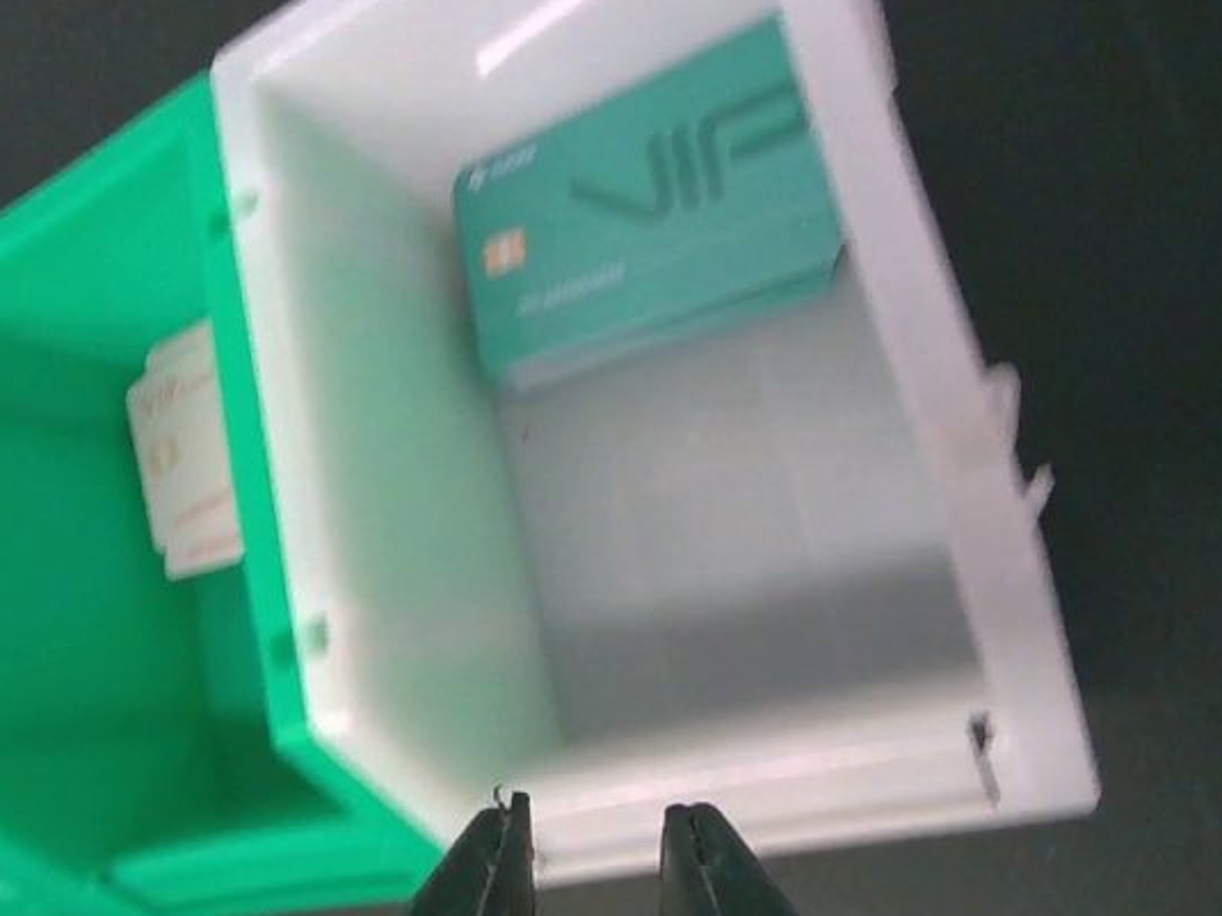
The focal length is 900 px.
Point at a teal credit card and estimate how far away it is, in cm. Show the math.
Position in the image: (668, 215)
Endpoints: (601, 103), (679, 337)
Span in pixels = √((679 - 601)² + (337 - 103)²) = 247 px
Real span ≈ 5.8 cm
Depth = focal length · real span / span in pixels = 900 · 5.8 / 247 = 21.1 cm
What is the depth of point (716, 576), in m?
0.208
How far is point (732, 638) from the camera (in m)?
0.206
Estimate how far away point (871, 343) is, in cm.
19.5
